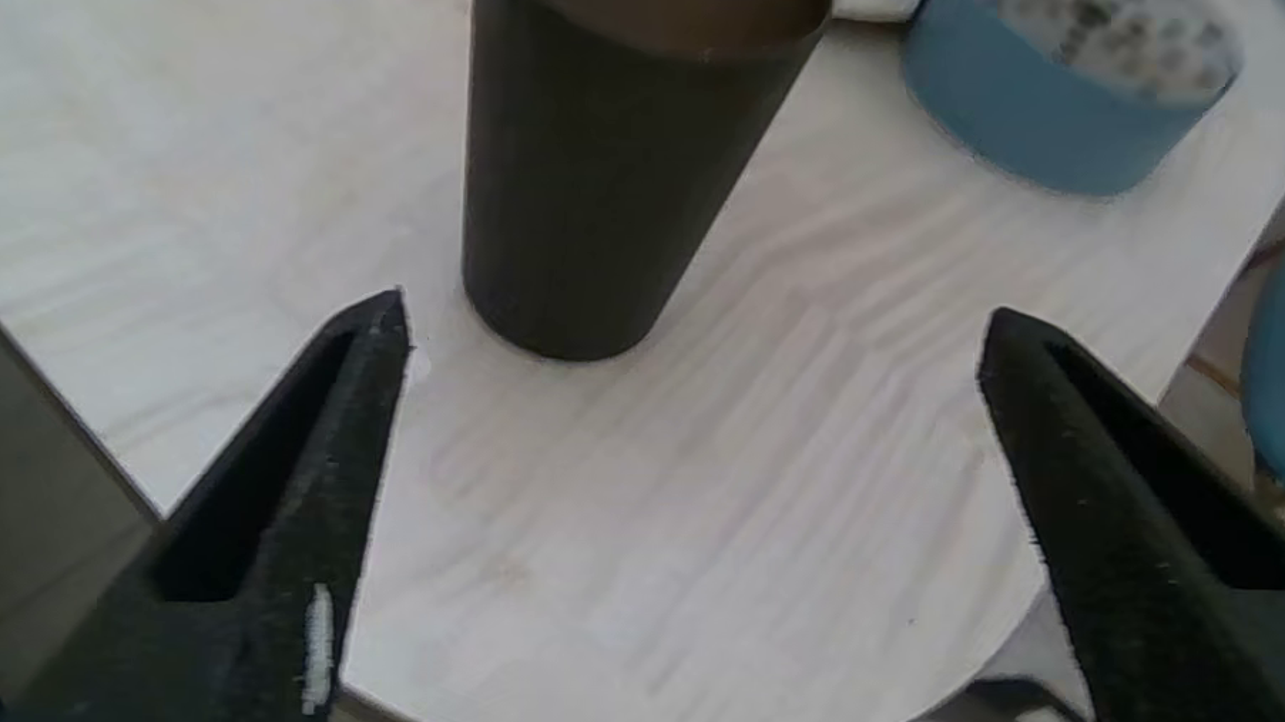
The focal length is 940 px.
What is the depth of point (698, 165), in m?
0.210
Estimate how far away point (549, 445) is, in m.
0.252
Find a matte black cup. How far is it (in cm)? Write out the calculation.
Position in the image: (650, 2)
Edge pixels: (471, 97), (772, 116)
Apparent size = √((772 - 471)² + (116 - 97)²) = 302 px
True size ≈ 6.9 cm
Depth = focal length · true size / apparent size = 940 · 6.9 / 302 = 21.5 cm
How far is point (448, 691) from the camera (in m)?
0.208
